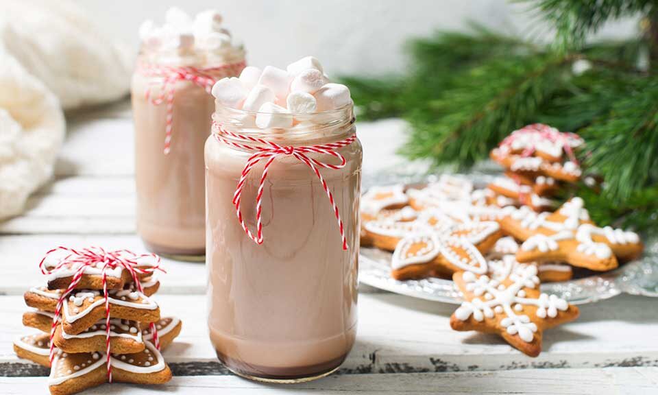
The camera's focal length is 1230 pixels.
Please estimate how far the gingerbread cookie located at (571, 238) lies from the star-shaped gingerbread cookie located at (509, 307). (in mm) Digits only.
82
Give me a length estimate for the gingerbread cookie located at (571, 238). (in mm) Digits only.
87
How wide does the hand have to open to take the hot chocolate located at (295, 249), in mm? Digits only.
77
Report the point-to-point distance between the hot chocolate located at (295, 249) and the pile of marshmallows located at (281, 93). (in mm) Digits only.
79
In terms of depth, which comes first from the camera: the gingerbread cookie located at (571, 238) or the pile of marshmallows located at (281, 93)?
pile of marshmallows
Tell me the distance from the viewpoint to the hot chocolate located at (295, 249). (in mm) Digits only.
619
